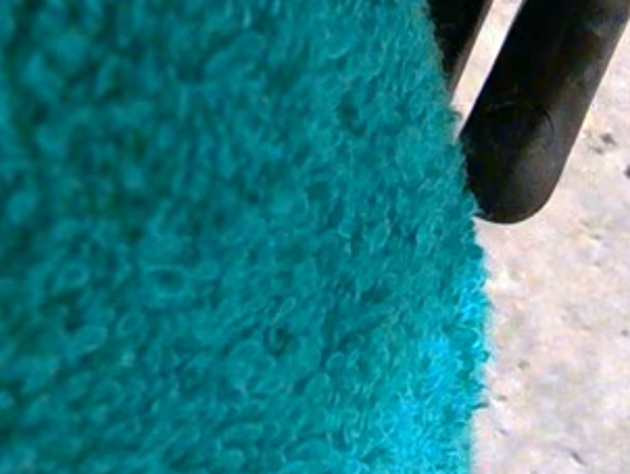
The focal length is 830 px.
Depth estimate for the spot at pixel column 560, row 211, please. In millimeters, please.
487

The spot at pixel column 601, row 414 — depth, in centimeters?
49.8

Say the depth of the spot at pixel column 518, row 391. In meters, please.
0.504

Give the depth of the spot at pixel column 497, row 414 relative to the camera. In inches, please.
20.0

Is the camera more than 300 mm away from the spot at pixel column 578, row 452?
Yes.

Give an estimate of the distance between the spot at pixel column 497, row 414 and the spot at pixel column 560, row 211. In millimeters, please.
127

